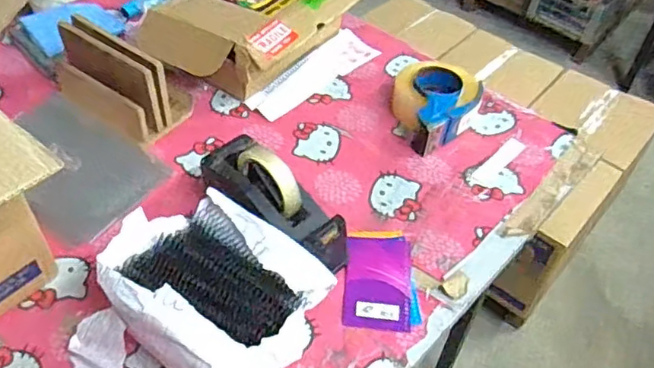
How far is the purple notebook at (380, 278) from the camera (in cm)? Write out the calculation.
Endpoints: (378, 236), (379, 330)
True span ≈ 11.7 cm
Span in pixels = √((379 − 378)² + (330 − 236)²) = 94 px
Focal length ≈ 580 px
Distance = focal length × true span ÷ span in pixels = 580 × 11.7 ÷ 94 = 72.2 cm
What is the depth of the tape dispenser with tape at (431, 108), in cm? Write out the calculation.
Endpoints: (426, 60), (426, 154)
True span ≈ 14.9 cm
Span in pixels = 154 − 60 = 94 px
Distance = focal length × true span ÷ span in pixels = 580 × 14.9 ÷ 94 = 91.9 cm
